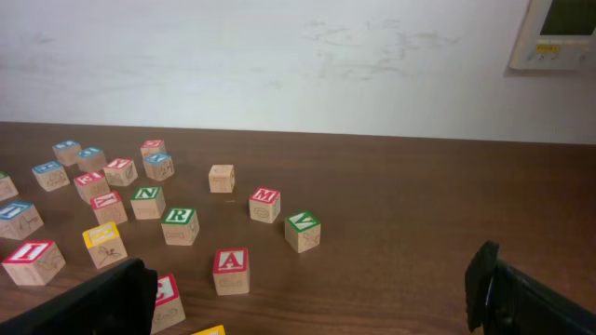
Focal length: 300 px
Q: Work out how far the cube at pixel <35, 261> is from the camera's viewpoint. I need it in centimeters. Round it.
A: About 28 centimeters
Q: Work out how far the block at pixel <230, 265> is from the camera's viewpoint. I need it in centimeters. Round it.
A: About 28 centimeters
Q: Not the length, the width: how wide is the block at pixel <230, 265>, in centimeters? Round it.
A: About 3 centimeters
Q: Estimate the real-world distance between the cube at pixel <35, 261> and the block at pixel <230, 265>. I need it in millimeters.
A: About 184 millimeters
